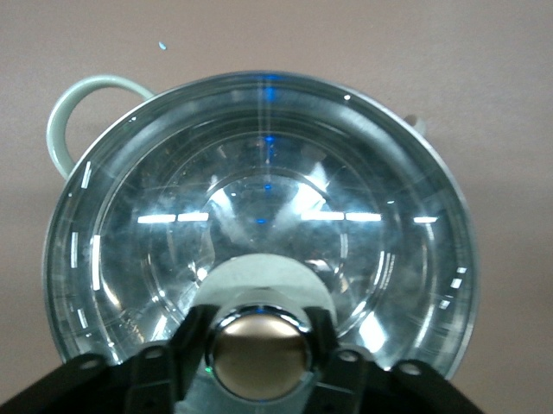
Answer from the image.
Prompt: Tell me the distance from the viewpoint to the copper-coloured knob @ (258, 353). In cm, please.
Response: 13.1

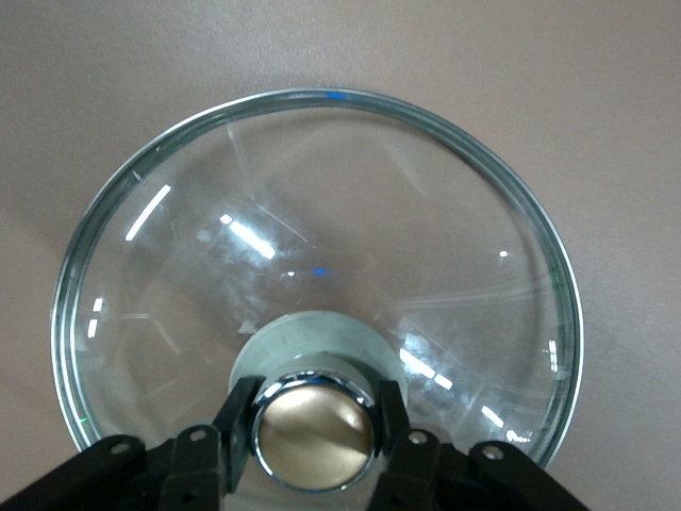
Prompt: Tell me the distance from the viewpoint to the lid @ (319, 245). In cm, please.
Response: 20.8

